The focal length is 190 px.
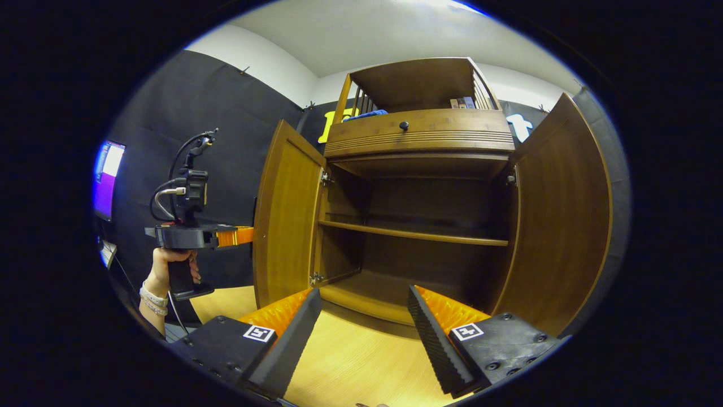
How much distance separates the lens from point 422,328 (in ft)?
0.303

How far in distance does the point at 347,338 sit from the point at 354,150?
24.69 inches

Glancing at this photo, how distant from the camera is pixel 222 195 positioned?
31.42 inches

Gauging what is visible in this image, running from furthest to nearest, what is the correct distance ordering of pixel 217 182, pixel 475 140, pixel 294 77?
pixel 294 77, pixel 217 182, pixel 475 140

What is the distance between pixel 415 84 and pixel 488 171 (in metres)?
0.641

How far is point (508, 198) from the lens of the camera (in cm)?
34.5

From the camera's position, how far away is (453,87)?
1.991ft

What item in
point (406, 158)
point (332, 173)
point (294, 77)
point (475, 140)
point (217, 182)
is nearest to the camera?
point (475, 140)

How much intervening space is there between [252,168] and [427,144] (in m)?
1.046

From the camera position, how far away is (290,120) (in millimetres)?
1226

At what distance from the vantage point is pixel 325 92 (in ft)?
6.006

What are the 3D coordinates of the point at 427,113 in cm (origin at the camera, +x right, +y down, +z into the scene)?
(17.3, -28.3, 39.9)

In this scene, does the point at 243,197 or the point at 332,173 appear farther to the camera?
the point at 243,197

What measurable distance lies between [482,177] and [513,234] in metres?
0.280

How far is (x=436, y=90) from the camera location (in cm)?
67.5

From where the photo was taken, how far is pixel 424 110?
406 mm

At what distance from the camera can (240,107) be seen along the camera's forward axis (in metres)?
0.812

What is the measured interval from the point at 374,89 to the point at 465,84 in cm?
48.2

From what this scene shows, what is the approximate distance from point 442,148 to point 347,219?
442mm

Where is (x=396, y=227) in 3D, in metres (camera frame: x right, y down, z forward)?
(0.146, 0.096, 0.771)

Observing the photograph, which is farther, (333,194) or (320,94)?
(320,94)

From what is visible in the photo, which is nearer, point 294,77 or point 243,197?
point 243,197

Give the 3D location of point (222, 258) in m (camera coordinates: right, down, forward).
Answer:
(-0.799, 0.325, 0.772)
